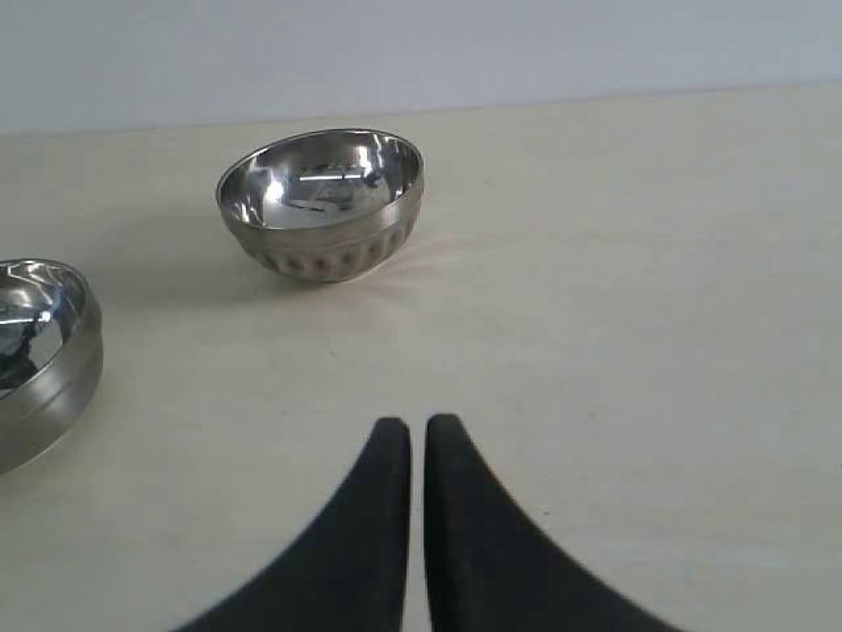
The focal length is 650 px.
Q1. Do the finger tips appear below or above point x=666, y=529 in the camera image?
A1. above

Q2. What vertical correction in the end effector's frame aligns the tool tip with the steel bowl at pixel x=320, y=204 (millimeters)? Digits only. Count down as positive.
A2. 36

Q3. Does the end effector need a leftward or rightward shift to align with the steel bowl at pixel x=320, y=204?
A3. left

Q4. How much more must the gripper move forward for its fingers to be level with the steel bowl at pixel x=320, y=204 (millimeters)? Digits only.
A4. 368

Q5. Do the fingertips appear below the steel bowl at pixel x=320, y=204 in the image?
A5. yes

